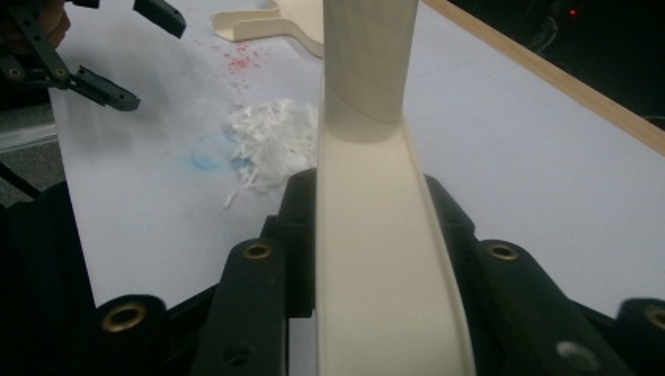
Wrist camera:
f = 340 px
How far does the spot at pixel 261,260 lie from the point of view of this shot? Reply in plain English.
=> Maybe 70 millimeters.
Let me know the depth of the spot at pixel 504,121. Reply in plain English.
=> Somewhere near 348 millimeters.
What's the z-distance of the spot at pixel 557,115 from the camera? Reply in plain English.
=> 370 millimeters from the camera.
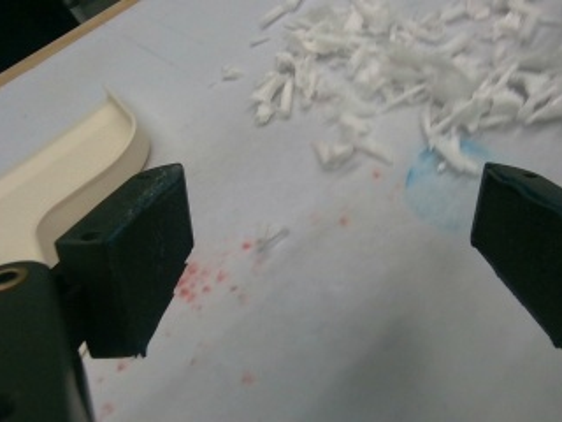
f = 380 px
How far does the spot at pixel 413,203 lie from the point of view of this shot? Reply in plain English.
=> Maybe 163 millimeters.
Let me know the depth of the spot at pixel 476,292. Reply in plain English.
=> Somewhere near 133 millimeters.
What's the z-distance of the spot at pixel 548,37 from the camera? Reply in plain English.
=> 195 millimeters from the camera.
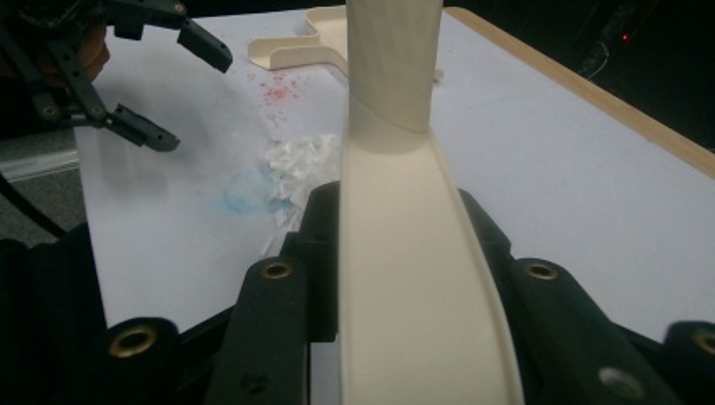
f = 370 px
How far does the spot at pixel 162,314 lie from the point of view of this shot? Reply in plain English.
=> Maybe 195 millimeters.
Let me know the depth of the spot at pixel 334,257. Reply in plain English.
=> Somewhere near 81 millimeters.
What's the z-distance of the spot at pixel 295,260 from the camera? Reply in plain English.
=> 77 millimeters from the camera.
